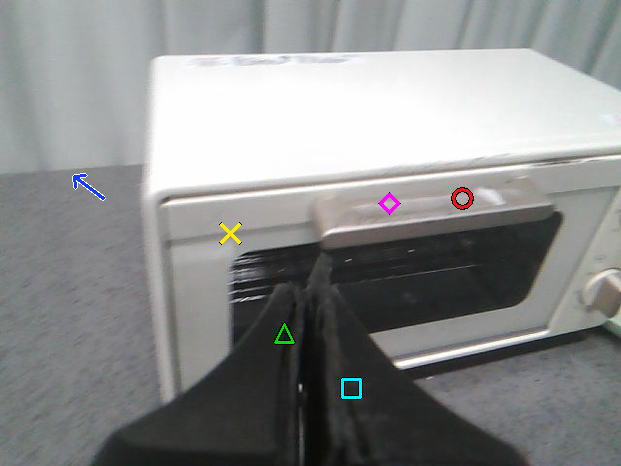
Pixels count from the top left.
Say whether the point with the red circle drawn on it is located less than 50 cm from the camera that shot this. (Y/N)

Y.

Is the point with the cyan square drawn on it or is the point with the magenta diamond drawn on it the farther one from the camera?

The point with the magenta diamond drawn on it.

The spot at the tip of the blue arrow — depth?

61.3 cm.

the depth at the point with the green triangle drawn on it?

9.3 cm.

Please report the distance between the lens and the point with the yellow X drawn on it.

24.6 cm.

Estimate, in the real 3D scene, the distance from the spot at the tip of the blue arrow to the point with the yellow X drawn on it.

45.3 cm.

